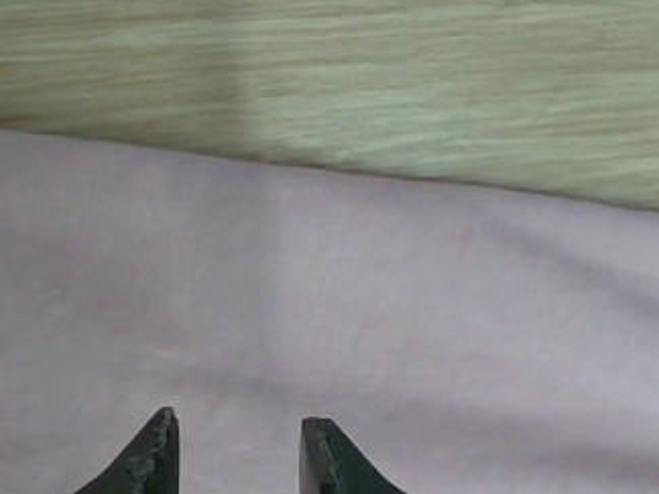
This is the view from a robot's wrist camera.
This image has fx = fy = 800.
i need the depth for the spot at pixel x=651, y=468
Around 24.3 cm.
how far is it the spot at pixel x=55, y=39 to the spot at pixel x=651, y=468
Around 20.5 cm.
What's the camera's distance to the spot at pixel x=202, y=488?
The camera is 20.4 cm from the spot at pixel x=202, y=488.
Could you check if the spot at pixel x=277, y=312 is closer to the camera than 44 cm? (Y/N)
Y
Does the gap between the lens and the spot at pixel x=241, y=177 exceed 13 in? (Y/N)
N
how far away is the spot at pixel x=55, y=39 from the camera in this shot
I'd estimate 17.8 cm.
